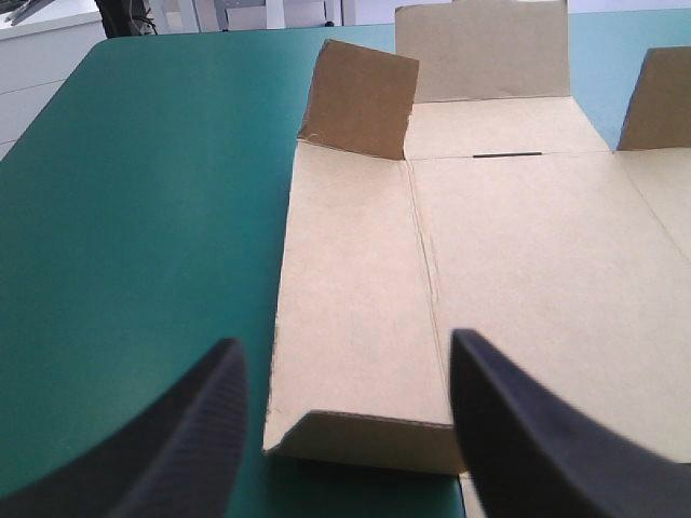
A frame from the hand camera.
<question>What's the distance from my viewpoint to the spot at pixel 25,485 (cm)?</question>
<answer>Along the camera's viewing axis, the spot at pixel 25,485 is 27.0 centimetres out.</answer>
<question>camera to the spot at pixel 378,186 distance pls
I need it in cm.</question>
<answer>The spot at pixel 378,186 lies at roughly 44.8 centimetres from the camera.</answer>
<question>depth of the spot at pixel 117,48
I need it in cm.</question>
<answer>The spot at pixel 117,48 has a depth from the camera of 69.6 centimetres.</answer>
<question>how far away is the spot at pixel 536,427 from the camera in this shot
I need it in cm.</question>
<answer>Seen from the camera, the spot at pixel 536,427 lies at a depth of 7.8 centimetres.</answer>
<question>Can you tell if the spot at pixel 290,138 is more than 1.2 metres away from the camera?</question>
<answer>no</answer>
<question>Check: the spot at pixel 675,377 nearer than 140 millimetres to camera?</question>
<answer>no</answer>
